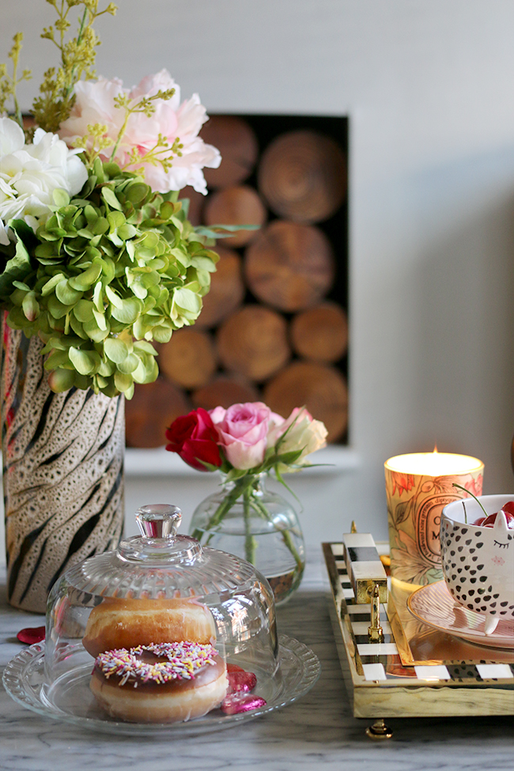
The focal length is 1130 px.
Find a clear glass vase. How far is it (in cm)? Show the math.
Pixel: (254, 531)
Edges: (213, 493), (301, 576)
Size in the image = sqrt((301 - 213)^2 + (576 - 493)^2) = 121 px
True size: about 9.5 cm
Distance from the camera = focal length * true size / size in the image = 1130 * 9.5 / 121 = 88.7 cm
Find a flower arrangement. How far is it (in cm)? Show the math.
Pixel: (247, 457)
Edges: (177, 417), (288, 487)
Size in the image = sqrt((288 - 177)^2 + (487 - 417)^2) = 131 px
True size: about 10.2 cm
Distance from the camera = focal length * true size / size in the image = 1130 * 10.2 / 131 = 88.0 cm
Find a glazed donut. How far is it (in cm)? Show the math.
Pixel: (159, 682)
Edges: (89, 685), (227, 678)
Size in the image = sqrt((227 - 89)^2 + (685 - 678)^2) = 138 px
True size: about 8.4 cm
Distance from the camera = focal length * true size / size in the image = 1130 * 8.4 / 138 = 68.8 cm
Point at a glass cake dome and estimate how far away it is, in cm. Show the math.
Pixel: (157, 608)
Edges: (48, 625), (271, 591)
Size in the image = sqrt((271 - 48)^2 + (625 - 591)^2) = 226 px
True size: about 14.7 cm
Distance from the camera = focal length * true size / size in the image = 1130 * 14.7 / 226 = 73.5 cm
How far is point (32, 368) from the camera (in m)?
0.874
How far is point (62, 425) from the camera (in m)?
0.872
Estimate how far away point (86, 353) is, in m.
0.835
